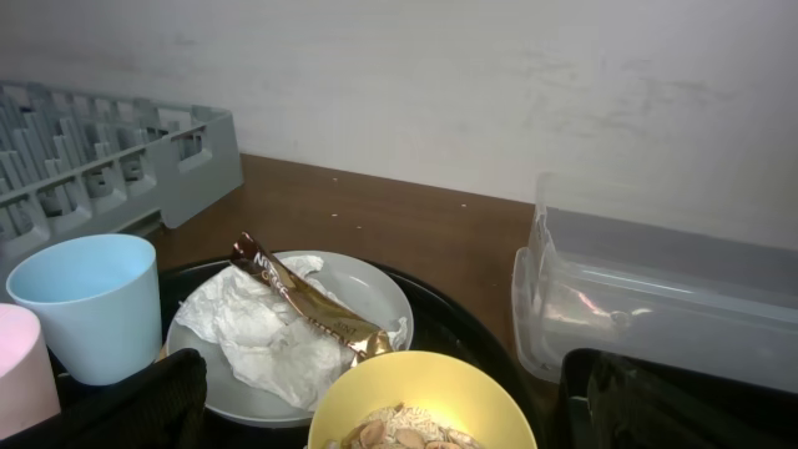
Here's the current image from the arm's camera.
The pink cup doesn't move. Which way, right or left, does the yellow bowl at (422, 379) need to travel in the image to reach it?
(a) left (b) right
a
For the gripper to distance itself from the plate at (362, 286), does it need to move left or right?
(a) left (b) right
b
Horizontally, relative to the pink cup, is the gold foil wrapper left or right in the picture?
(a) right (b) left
a
